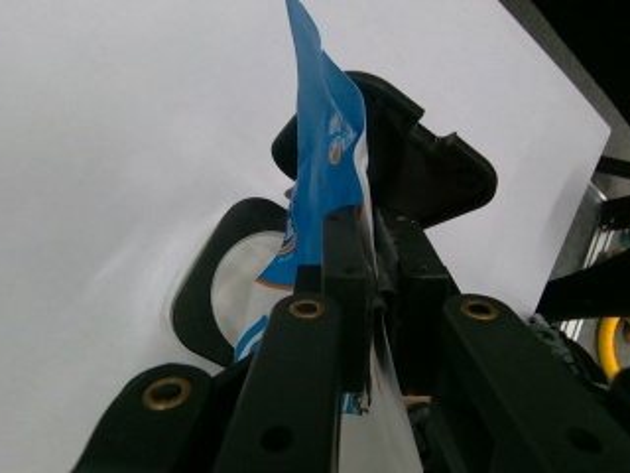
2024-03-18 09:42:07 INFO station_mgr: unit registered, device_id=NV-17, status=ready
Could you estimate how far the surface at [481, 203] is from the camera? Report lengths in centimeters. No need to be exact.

Close to 16 centimetres.

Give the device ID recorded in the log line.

The device ID is NV-17.

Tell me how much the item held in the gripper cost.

I can't tell its price from the photo.

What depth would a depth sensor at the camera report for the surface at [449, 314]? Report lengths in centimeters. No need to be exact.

That's 7 centimetres.

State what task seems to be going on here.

A gripper seems to be picking up or holding a packet above a white table.

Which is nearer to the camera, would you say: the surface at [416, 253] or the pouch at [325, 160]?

The surface at [416, 253] is closer to the camera.

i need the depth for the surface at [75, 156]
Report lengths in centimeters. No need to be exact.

It's roughly 24 centimetres from the lens.

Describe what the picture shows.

A black gripper holds a blue-and-white packet over a white tabletop, with a black object that has a pale round area beneath it and a yellow curved item off to the right.

